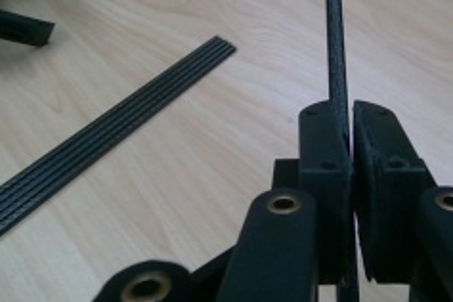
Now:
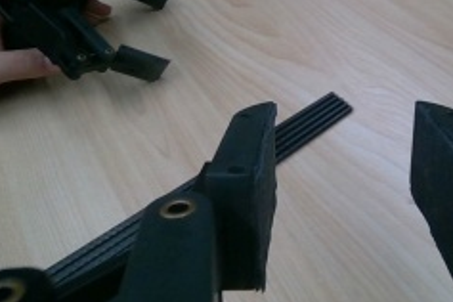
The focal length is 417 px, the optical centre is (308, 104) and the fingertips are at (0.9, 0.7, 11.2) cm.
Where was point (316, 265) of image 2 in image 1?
[204, 184]
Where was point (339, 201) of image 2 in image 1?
[224, 128]
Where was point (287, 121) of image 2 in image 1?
[175, 65]
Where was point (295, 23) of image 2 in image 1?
out of view
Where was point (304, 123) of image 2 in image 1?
[191, 65]
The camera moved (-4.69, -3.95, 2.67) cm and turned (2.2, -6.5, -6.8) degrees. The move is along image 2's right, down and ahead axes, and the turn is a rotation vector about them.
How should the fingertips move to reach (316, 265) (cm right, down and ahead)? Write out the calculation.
In image 1: (204, 184)
Lens distortion: small
Corrected for the turn = (204, 184) rotated by (-2.2, 6.5, 6.8) degrees = (243, 189)
Shift in y = 189 - 265 = -76 px
Pixels from centre = 189 - 104 = 85 px
Depth = (focal length × move down - pixels from centre × move ahead) / shift = (417 × (-3.95) - 85 × 2.67) / (-76) = (-1647.15 - 226.95) / (-76) = -1874.1 / (-76) = 24.7 cm
Right of the camera = (x - centre x) × depth / focal length = (316 - 308) × 24.7 / 417 = 0.5 cm
Down from the camera = (y - centre y) × depth / focal length = (265 - 104) × 24.7 / 417 = 9.5 cm
From the fingertips = (right, down, depth) - fingertips = (0.5, 9.5, 24.7) - (0.9, 0.7, 11.2) = (-0.4, 8.8, 13.5) cm
Between the fingers? no
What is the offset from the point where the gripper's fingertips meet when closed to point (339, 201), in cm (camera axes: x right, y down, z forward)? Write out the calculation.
In image 1: (224, 128)
Lens distortion: small
Corrected for the turn = (224, 128) rotated by (-2.2, 6.5, 6.8) degrees = (269, 136)
Shift in x = 269 - 339 = -70 px
Pixels from centre = 269 - 308 = -39 px
Depth = (focal length × move right - pixels from centre × move ahead) / shift = (417 × (-4.69) - (-39) × 2.67) / (-70) = (-1955.73 - (-104.13)) / (-70) = -1851.6 / (-70) = 26.5 cm
Right of the camera = (x - centre x) × depth / focal length = (339 - 308) × 26.5 / 417 = 2.0 cm
Down from the camera = (y - centre y) × depth / focal length = (201 - 104) × 26.5 / 417 = 6.2 cm
From the fingertips = (right, down, depth) - fingertips = (2.0, 6.2, 26.5) - (0.9, 0.7, 11.2) = (1.1, 5.5, 15.3) cm
Between the fingers? no
